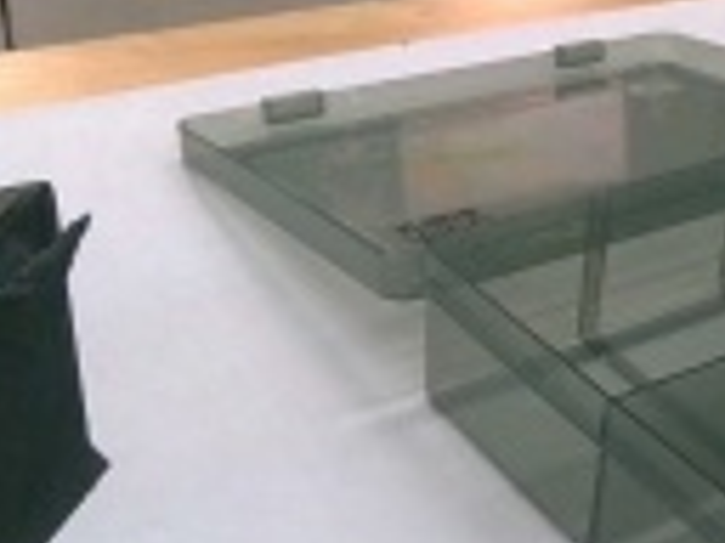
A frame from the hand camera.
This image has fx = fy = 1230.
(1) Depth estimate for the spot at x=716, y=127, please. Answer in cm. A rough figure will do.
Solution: 41 cm
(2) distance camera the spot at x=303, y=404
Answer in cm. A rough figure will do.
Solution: 29 cm
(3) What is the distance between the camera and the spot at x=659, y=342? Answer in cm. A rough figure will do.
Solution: 30 cm
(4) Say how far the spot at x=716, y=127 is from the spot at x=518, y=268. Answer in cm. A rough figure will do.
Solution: 16 cm
